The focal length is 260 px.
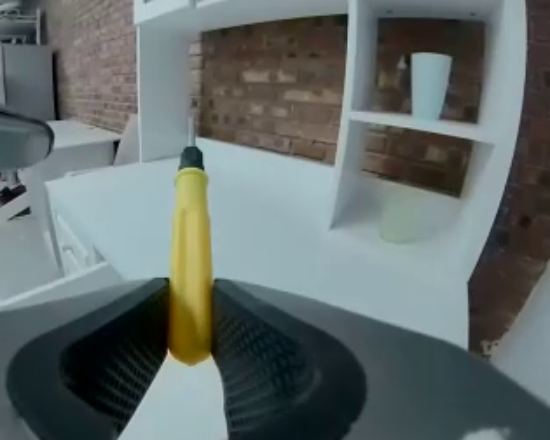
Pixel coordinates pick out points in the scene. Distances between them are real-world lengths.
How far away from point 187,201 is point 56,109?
3.118 m

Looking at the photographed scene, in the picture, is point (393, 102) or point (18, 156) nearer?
point (18, 156)

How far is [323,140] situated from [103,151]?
121.4cm

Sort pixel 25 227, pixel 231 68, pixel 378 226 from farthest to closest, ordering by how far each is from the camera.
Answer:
pixel 25 227
pixel 231 68
pixel 378 226

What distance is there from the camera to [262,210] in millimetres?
670

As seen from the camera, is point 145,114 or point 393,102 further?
point 145,114

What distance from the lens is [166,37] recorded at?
0.763 metres

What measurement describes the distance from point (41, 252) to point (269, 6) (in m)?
1.889

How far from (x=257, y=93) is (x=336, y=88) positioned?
0.290 meters

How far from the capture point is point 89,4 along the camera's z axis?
1192 millimetres

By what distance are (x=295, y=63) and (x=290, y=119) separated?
7.42 inches

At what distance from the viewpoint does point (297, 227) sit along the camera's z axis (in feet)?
2.021

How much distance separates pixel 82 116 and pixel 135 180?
5.426 ft

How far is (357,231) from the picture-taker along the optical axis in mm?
605

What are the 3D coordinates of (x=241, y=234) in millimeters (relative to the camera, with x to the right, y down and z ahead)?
(-68, 32, 560)

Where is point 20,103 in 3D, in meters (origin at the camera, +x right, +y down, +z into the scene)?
(-2.382, -1.013, 1.580)

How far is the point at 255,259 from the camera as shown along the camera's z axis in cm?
49.2

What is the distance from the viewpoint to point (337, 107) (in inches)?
30.96

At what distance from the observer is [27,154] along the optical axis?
9.7 cm

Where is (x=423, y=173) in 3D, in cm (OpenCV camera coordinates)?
(42.8, -11.4, 74.8)

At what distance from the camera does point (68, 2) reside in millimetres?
1323

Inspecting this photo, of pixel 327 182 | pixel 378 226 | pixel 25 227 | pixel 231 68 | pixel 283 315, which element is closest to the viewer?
pixel 283 315

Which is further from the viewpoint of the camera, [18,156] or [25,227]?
[25,227]
